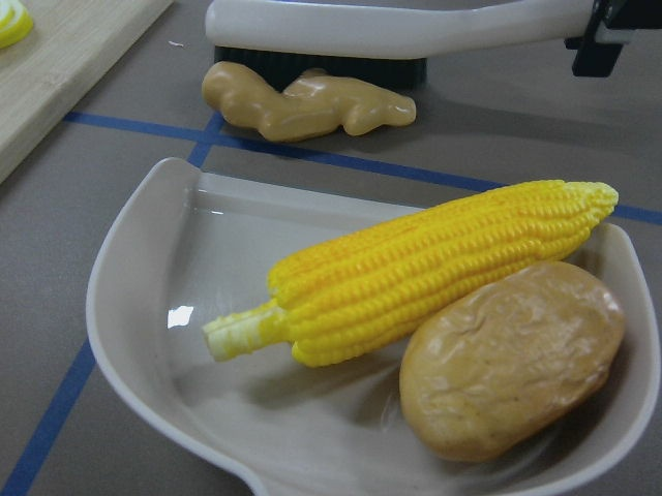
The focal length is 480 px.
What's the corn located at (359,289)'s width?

It's about 4.4 cm across.

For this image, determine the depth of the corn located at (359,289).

18.2 cm or so.

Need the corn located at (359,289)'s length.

Somewhere around 19.3 cm.

